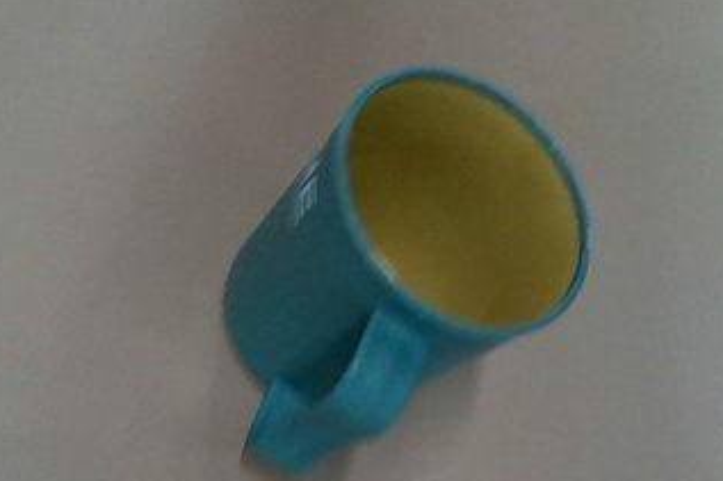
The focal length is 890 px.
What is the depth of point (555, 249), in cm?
24.3
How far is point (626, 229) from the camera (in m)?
0.393
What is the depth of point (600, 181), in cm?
40.0
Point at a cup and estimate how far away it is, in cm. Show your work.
Pixel: (425, 267)
Endpoints: (236, 352), (553, 142)
Size in pixels = sqrt((553 - 236)^2 + (352 - 142)^2) = 380 px
Actual size ≈ 11.5 cm
Depth = focal length * actual size / size in pixels = 890 * 11.5 / 380 = 26.9 cm
